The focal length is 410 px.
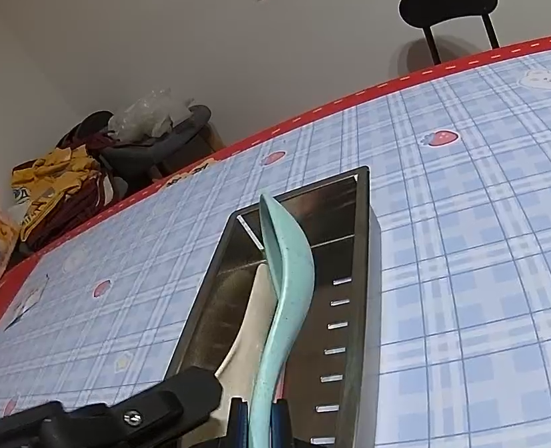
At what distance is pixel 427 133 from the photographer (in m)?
0.315

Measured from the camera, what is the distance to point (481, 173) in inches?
9.52

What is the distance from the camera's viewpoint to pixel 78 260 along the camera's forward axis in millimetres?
526

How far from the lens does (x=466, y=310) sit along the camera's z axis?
0.171m

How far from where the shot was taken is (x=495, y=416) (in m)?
0.126

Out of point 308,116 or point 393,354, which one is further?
point 308,116

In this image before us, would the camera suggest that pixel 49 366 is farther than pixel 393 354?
Yes

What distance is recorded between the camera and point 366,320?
0.146 m

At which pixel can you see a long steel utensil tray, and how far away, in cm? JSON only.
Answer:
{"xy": [359, 288], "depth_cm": 16.1}

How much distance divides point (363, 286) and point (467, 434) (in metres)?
0.072

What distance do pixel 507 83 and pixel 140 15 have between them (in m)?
1.112

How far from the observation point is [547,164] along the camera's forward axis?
21.7cm

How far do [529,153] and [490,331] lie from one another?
0.472 feet

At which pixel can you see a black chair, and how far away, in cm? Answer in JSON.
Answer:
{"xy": [449, 4], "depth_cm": 79.8}

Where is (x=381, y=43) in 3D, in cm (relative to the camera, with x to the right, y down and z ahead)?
(30.0, -52.5, 106.5)

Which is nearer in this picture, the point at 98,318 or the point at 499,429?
the point at 499,429

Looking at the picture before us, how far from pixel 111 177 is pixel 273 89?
53.7cm

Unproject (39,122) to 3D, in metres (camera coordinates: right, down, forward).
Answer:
(-0.749, -0.364, 1.153)

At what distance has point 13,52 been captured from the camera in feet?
3.640

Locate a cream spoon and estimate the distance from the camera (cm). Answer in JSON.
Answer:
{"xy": [255, 330], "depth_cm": 20.5}
